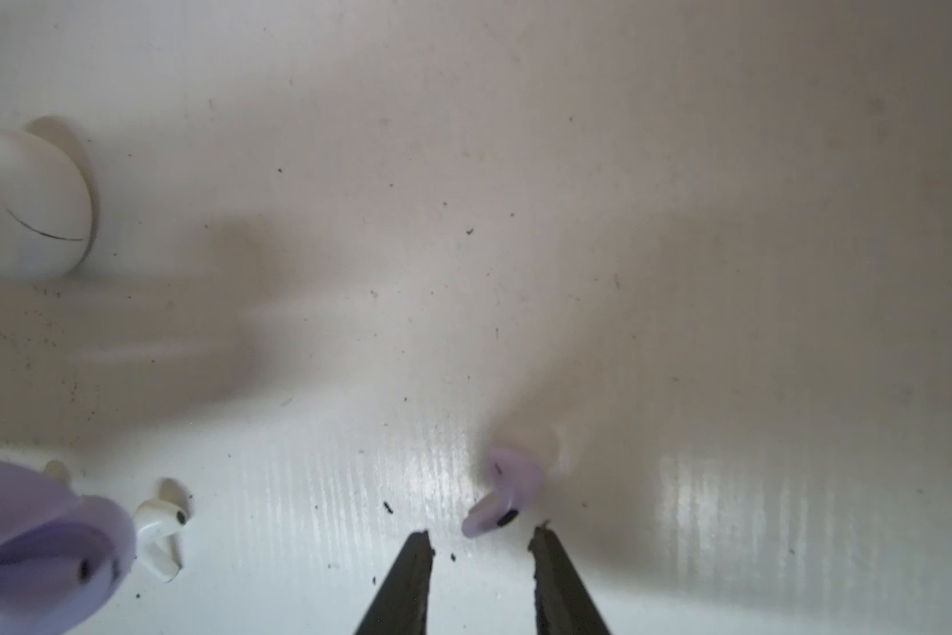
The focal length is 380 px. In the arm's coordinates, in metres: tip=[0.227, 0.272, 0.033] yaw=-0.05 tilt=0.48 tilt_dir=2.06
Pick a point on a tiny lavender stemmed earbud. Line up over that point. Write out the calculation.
Tiny lavender stemmed earbud: pixel (502, 493)
Where the gripper would land: (491, 514)
Error right in the image: about 0.004 m
Error up in the image: about 0.005 m
Image right, in the arm's axes = (cos(yaw), sin(yaw)) = (cos(-0.05), sin(-0.05)) = (0.999, -0.050)
Image up, in the arm's axes = (-sin(yaw), cos(yaw)) = (0.050, 0.999)
Move = error right * image right + error up * image up = 0.004 * (0.999, -0.050) + 0.005 * (0.050, 0.999) = (0.004, 0.005) m
New position = tip + move = (0.227, 0.272) + (0.004, 0.005) = (0.231, 0.277) m
Length of the move = sqrt(0.004^2 + 0.005^2) = 0.006 m
Lined up before the move (within 0.02 m)? 0.006 < 0.02, so yes
